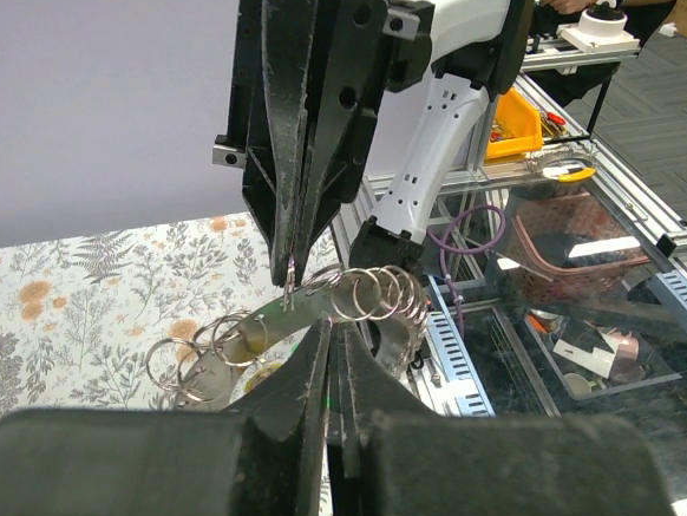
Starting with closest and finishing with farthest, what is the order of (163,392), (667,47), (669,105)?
(163,392)
(669,105)
(667,47)

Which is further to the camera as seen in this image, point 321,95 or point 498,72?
point 498,72

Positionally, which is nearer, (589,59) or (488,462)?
(488,462)

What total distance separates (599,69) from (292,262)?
1.53m

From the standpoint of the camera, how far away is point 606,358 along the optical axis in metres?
0.60

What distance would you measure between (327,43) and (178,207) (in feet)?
2.38

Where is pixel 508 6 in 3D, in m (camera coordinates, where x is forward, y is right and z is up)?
(0.474, 0.168, 0.257)

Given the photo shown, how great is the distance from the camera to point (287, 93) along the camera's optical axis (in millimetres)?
190

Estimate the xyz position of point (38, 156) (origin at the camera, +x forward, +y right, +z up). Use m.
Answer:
(0.732, -0.492, 0.163)

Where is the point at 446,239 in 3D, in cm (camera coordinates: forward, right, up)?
(77.3, 17.3, 3.1)

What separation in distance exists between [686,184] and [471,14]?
2.48 metres

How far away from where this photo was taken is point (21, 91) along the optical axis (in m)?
0.66

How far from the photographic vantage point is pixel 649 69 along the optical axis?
3.26m

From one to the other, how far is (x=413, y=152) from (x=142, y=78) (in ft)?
1.42

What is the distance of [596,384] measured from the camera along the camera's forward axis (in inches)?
22.74

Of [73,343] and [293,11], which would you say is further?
[73,343]

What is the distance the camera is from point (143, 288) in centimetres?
70.1

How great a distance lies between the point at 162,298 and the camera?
0.69m

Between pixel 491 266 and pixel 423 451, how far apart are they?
28.83 inches

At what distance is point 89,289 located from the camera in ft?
2.30

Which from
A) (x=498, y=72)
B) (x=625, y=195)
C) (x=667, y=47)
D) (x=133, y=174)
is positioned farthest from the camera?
(x=667, y=47)

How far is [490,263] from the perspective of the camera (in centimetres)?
73.1

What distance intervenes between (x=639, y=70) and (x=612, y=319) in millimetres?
3409
